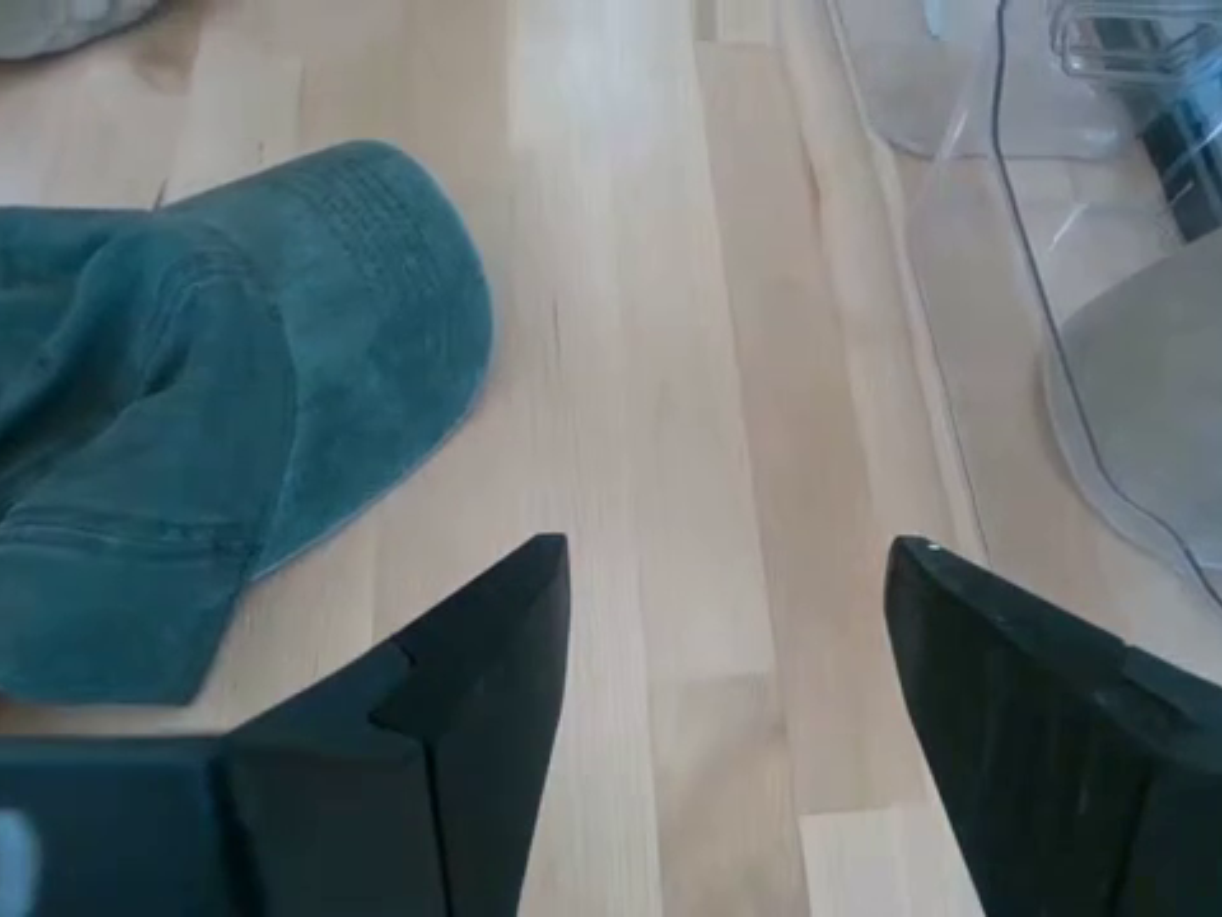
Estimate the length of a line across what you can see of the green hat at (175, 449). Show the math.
True size ≈ 15.6 cm
Opposite edges: (135, 212), (212, 659)
Size in pixels = √((212 - 135)² + (659 - 212)²) = 454 px
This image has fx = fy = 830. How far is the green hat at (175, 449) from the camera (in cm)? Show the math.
Depth = focal length × true size / size in pixels = 830 × 15.6 / 454 = 28.5 cm
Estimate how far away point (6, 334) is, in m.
0.279
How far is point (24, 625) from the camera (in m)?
0.221
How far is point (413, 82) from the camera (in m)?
0.388
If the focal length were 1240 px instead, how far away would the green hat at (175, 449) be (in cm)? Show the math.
Depth = focal length × true size / size in pixels = 1240 × 15.6 / 454 = 42.6 cm
